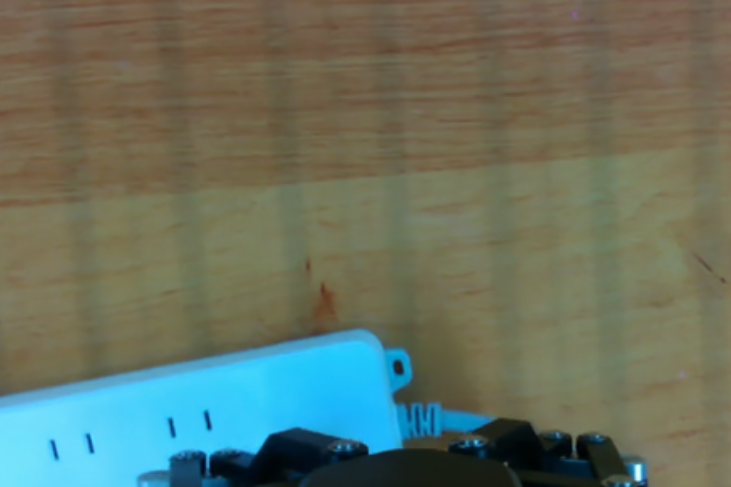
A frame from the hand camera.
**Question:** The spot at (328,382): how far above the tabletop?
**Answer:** 2.5 cm.

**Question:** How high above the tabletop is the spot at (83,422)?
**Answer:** 2.8 cm.

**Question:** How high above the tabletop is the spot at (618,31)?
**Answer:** 0.0 cm.

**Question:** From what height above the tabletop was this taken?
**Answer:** 27.5 cm.

